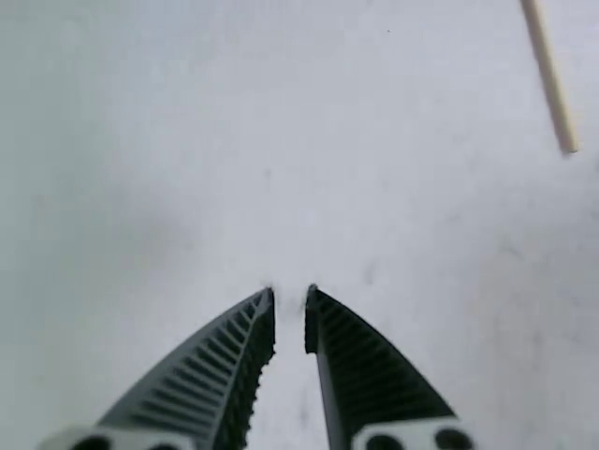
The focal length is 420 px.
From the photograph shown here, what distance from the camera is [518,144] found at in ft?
0.79

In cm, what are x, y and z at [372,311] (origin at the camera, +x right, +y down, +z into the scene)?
(4.1, 4.9, 24.4)

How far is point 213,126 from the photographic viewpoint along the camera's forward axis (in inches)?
10.58

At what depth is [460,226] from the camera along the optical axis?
0.24m

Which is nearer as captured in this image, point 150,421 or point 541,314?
point 150,421

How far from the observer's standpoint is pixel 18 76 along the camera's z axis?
0.970ft

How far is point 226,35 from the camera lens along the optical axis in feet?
0.89

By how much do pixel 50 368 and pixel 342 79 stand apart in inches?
10.23

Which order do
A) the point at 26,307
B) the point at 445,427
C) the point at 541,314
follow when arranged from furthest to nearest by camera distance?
the point at 26,307 > the point at 541,314 > the point at 445,427

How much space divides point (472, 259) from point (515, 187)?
1.83 inches

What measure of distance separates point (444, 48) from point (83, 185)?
0.24 metres

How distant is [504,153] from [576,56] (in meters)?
0.07

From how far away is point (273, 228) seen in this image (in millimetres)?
257

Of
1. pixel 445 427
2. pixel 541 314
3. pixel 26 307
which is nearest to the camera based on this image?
pixel 445 427

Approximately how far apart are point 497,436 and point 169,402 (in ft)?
0.69

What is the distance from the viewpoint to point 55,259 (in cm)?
27.8

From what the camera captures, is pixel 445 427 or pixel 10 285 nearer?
pixel 445 427

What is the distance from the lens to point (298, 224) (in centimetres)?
25.5

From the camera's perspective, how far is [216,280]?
26.0 cm

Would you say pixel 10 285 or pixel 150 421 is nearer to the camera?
pixel 150 421

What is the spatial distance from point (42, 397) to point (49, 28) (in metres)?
0.25

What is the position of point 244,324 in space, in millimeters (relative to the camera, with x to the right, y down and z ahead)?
(-15, 27, 116)

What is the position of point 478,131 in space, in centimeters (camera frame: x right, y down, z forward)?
(10.3, -5.4, 24.4)
